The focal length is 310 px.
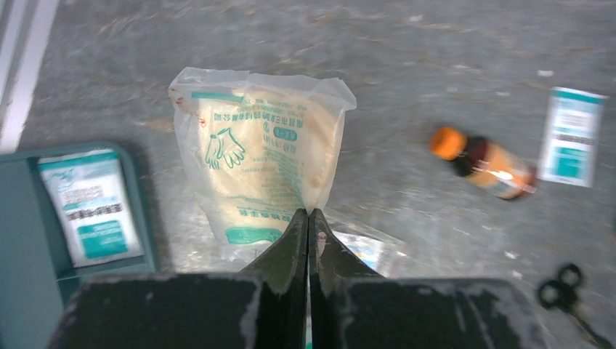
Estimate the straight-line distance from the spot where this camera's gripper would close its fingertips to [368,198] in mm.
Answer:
180

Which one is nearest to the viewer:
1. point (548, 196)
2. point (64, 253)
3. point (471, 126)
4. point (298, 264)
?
point (298, 264)

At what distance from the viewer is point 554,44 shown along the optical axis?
33.6 centimetres

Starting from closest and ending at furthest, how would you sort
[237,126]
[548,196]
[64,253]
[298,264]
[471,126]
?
[298,264] → [237,126] → [64,253] → [471,126] → [548,196]

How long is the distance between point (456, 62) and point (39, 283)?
444mm

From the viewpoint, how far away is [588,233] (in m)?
0.365

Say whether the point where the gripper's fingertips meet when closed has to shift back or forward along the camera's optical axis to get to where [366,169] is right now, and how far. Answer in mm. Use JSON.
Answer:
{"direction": "forward", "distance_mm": 167}

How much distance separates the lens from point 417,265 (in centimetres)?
33.5

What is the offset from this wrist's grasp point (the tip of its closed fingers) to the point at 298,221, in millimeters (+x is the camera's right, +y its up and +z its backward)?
(-4, 1, 29)

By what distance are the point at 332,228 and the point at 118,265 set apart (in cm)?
20.1

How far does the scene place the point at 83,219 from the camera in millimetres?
271

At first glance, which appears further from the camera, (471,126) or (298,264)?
(471,126)

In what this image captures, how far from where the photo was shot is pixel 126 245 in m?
0.284

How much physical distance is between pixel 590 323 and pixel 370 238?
30.6cm

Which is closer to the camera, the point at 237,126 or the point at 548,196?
the point at 237,126

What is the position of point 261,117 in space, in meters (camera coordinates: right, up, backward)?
(-0.022, 0.025, -0.136)

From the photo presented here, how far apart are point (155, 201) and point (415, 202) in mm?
255

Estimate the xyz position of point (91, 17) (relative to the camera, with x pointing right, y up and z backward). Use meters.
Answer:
(-0.190, 0.135, -0.266)

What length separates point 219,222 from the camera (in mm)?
166

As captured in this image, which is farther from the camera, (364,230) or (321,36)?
(364,230)

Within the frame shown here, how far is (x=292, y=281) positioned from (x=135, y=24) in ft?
0.972

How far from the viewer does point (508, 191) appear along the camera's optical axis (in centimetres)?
30.1

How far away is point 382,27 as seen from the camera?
0.305m

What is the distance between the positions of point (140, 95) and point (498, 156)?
331 mm

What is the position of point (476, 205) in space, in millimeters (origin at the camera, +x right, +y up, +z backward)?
(178, -32, -339)

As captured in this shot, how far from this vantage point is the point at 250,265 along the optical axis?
0.083 m

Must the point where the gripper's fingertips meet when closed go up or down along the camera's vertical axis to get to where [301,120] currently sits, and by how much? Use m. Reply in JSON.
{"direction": "up", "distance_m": 0.041}
